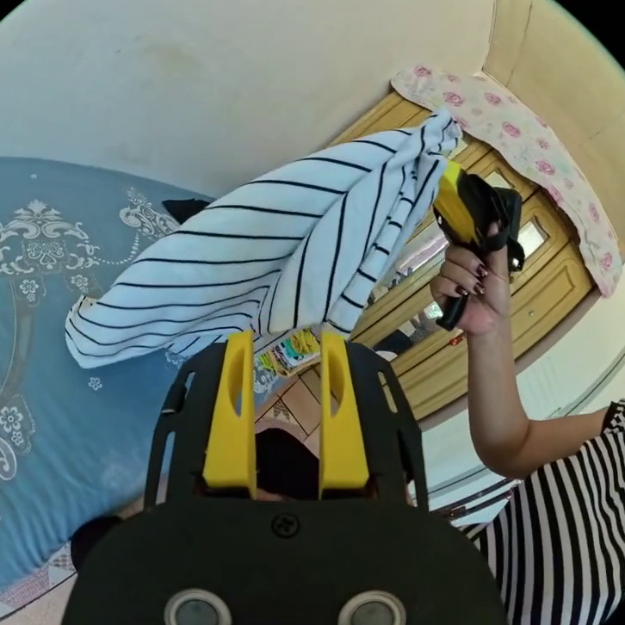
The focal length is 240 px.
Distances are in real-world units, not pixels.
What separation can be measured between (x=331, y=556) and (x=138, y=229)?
2.920 ft

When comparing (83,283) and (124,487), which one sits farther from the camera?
(83,283)

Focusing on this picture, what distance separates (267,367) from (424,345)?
123.7cm

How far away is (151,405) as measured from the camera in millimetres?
340

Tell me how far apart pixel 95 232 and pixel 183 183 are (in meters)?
0.754

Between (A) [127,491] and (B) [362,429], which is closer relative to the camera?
(B) [362,429]

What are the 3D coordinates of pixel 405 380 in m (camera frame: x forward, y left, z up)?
(1.607, -0.668, -0.457)

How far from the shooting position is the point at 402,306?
1.589 m

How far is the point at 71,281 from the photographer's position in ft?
1.170

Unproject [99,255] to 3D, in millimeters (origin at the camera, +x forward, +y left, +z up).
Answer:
(461, 533, 167)

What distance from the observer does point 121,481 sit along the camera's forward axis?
0.215 meters

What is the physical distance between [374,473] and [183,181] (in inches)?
56.10

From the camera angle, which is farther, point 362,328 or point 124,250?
point 362,328

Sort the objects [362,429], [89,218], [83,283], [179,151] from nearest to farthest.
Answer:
[362,429], [83,283], [89,218], [179,151]

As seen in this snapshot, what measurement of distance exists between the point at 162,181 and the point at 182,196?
135 millimetres

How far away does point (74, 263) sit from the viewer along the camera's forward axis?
383mm

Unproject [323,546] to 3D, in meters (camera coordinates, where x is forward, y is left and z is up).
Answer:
(0.037, -0.004, -0.050)

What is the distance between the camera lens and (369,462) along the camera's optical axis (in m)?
0.063

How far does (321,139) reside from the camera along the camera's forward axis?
153.2 cm

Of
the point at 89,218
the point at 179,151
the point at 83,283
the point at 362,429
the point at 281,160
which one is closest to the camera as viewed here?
the point at 362,429

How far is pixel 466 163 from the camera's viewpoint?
1.310 metres

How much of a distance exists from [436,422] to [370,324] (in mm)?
861

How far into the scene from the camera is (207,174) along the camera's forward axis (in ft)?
3.784
